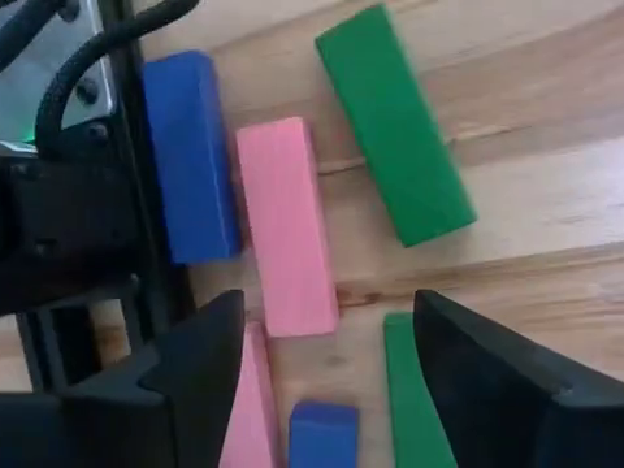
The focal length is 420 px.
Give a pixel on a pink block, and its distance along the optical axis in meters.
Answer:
[286,221], 0.159 meters

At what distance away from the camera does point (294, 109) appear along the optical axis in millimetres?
167

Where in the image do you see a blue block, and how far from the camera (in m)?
(189,156), 0.160 m

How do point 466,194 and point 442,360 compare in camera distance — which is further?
point 466,194

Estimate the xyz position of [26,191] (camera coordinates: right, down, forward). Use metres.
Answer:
(-0.077, -0.011, 0.110)

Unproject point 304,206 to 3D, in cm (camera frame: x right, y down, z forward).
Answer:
(-0.3, -1.0, 15.7)

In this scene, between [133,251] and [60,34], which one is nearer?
[133,251]

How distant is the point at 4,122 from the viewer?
0.180 meters

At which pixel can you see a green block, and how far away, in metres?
(394,124), 0.147 metres

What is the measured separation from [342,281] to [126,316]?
3.37 inches

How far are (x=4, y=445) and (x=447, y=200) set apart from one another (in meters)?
0.134

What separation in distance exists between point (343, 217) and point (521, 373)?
106 mm

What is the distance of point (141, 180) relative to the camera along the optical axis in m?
0.155

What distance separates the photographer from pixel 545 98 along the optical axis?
14.4 cm

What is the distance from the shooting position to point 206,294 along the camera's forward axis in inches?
7.15

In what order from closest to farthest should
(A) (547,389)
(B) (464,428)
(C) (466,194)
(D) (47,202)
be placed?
(A) (547,389) < (B) (464,428) < (D) (47,202) < (C) (466,194)

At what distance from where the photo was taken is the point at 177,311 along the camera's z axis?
0.537 feet

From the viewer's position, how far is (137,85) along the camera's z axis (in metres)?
0.164

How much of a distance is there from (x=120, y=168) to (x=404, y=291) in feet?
0.382

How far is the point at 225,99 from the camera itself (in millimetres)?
174
